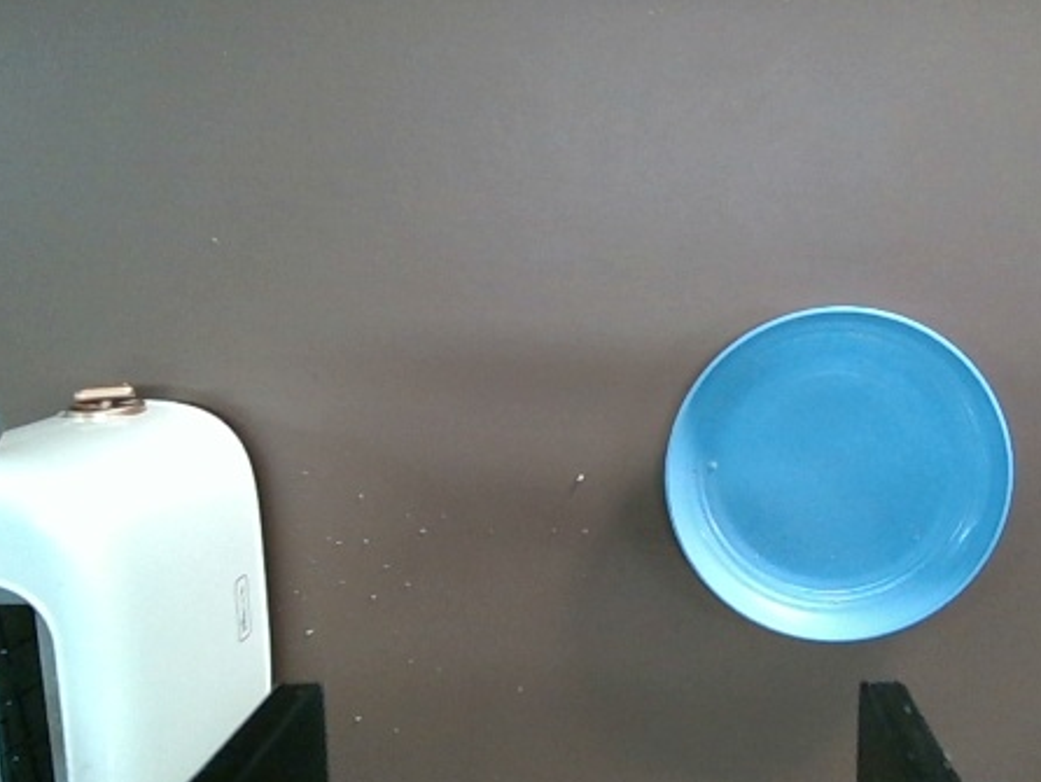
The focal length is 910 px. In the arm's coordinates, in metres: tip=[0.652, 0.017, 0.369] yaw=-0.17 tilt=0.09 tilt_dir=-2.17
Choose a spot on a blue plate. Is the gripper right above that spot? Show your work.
Blue plate: at (839, 461)
Where the gripper would land: (658, 359)
Gap right in the image: about 0.106 m
Gap up in the image: about -0.060 m
Image right, in the arm's axes = (cos(yaw), sin(yaw)) = (cos(-0.17), sin(-0.17)) = (0.986, -0.169)
Image up, in the arm's axes = (-sin(yaw), cos(yaw)) = (0.169, 0.986)
Move = gap right * image right + gap up * image up = 0.106 * (0.986, -0.169) + (-0.060) * (0.169, 0.986) = (0.094, -0.077) m
New position = tip + move = (0.652, 0.017) + (0.094, -0.077) = (0.746, -0.060) m
Distance to move = sqrt(0.094^2 + (-0.077)^2) = 0.122 m
Lined up (within 0.02 m)? 0.122 >= 0.02, so no
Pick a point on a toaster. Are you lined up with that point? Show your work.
Toaster: at (80, 566)
Where the gripper would land: (658, 359)
Gap right in the image: about -0.249 m
Gap up in the image: about -0.061 m
Image right, in the arm's axes = (cos(yaw), sin(yaw)) = (cos(-0.17), sin(-0.17)) = (0.986, -0.169)
Image up, in the arm's axes = (-sin(yaw), cos(yaw)) = (0.169, 0.986)
Move = gap right * image right + gap up * image up = -0.249 * (0.986, -0.169) + (-0.061) * (0.169, 0.986) = (-0.256, -0.018) m
New position = tip + move = (0.652, 0.017) + (-0.256, -0.018) = (0.396, -0.001) m
Distance to move = sqrt((-0.256)^2 + (-0.018)^2) = 0.257 m
Lined up (within 0.02 m)? 0.257 >= 0.02, so no
